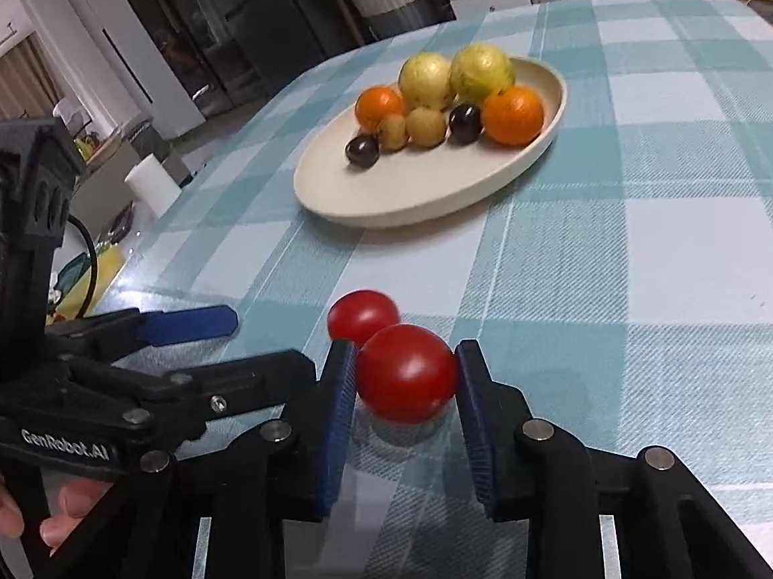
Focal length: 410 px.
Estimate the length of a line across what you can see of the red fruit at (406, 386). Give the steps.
Real size ≈ 3.0 cm
Edge pixels: (406, 324), (406, 423)
Apparent size = 423 − 324 = 99 px
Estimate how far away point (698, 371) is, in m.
0.114
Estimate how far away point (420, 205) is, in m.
0.199
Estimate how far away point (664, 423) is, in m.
0.109
